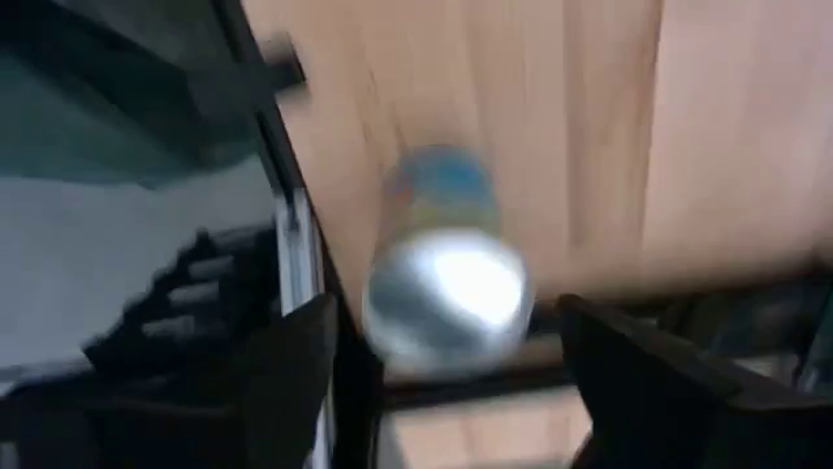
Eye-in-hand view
**Question:** How far must the end effector move forward until its tips are level with the low silver-topped can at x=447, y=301? Report lengths in centimetres. Number only.
**Answer:** 4.1

